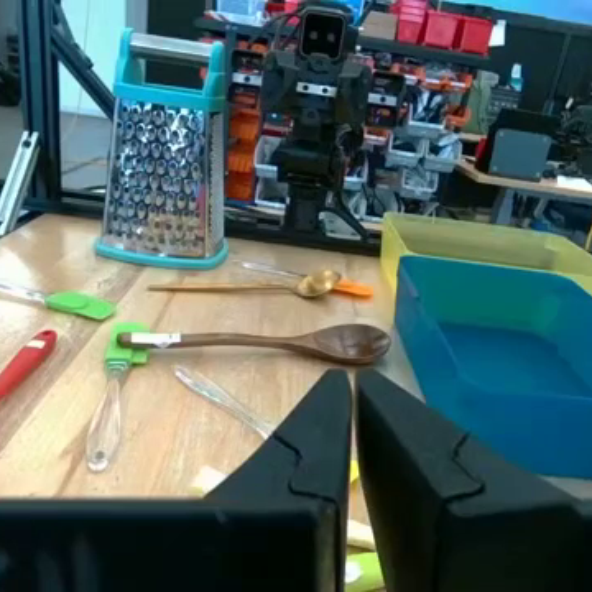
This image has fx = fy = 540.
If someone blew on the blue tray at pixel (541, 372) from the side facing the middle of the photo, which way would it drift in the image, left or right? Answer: right
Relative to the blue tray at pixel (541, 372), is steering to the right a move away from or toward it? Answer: toward
